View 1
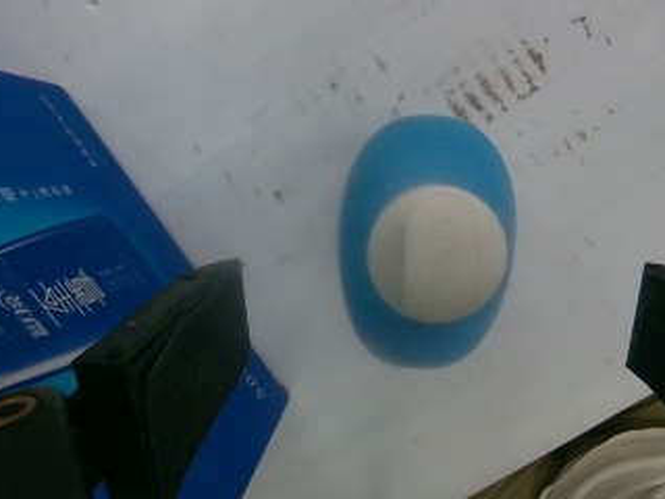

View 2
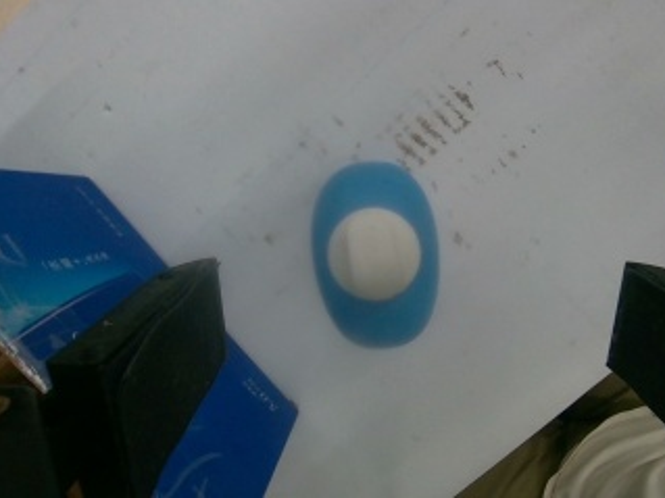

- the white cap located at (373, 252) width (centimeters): 3.2
